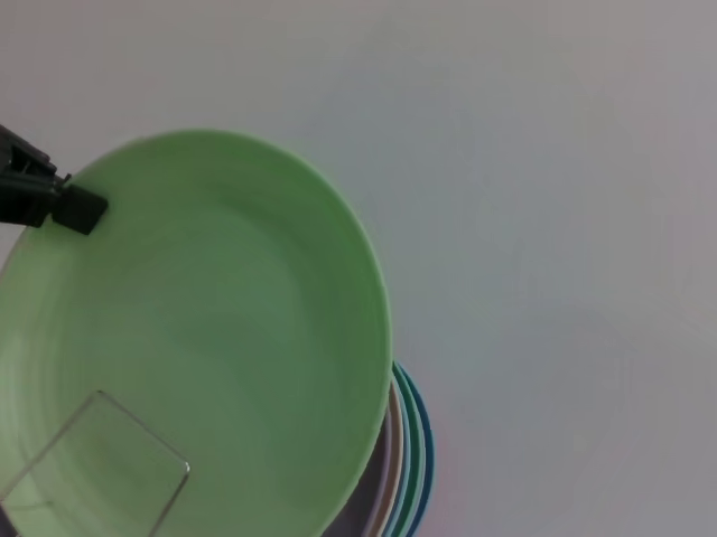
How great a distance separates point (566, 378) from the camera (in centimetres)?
51.5

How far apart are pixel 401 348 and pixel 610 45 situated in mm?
310

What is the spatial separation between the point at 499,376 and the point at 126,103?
43.7cm

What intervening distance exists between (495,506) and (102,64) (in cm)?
54.8

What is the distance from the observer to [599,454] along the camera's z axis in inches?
19.49

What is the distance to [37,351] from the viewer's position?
1.350 feet

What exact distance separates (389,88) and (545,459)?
13.49 inches

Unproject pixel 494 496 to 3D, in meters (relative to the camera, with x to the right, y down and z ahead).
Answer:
(0.094, 0.166, 0.502)

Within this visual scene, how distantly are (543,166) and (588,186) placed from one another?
40mm

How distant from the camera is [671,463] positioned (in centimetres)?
48.2

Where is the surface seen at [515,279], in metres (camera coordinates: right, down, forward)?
(0.120, 0.007, 0.544)

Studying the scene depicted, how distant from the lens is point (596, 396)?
507 mm

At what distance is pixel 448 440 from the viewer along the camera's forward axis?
1.709 feet

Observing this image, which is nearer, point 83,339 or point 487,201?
point 83,339

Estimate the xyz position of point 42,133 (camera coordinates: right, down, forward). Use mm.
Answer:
(-315, -133, 666)

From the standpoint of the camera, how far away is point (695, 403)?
19.26 inches

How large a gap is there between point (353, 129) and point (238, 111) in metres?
0.115

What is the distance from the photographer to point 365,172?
59.7 cm

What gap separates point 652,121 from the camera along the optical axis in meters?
0.552

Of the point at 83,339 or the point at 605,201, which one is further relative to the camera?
the point at 605,201
